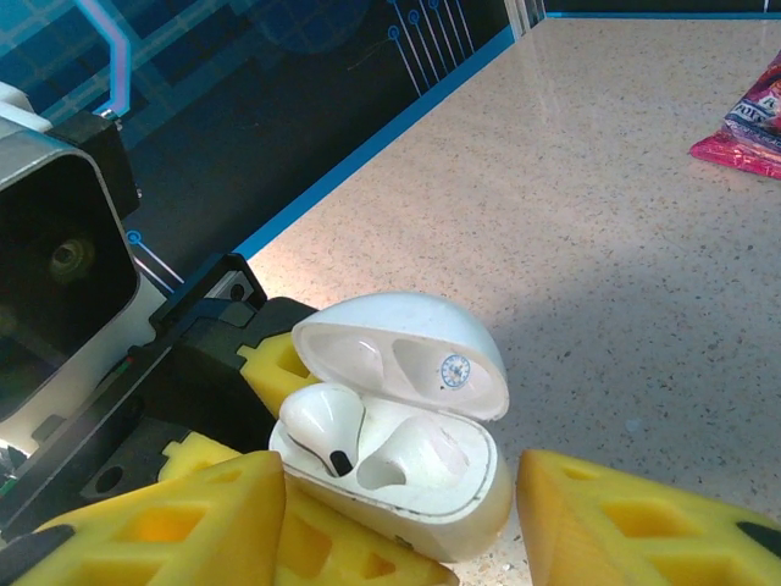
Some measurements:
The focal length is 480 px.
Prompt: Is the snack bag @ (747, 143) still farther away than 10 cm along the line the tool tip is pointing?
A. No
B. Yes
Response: B.

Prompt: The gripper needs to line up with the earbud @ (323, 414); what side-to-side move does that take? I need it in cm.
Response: 1.4 cm to the left

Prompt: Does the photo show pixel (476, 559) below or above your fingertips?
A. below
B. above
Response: A.

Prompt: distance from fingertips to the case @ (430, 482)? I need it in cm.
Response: 1.3 cm

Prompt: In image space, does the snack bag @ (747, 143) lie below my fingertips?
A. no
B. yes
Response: A.

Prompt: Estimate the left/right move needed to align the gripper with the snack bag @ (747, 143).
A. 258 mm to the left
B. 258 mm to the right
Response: B.

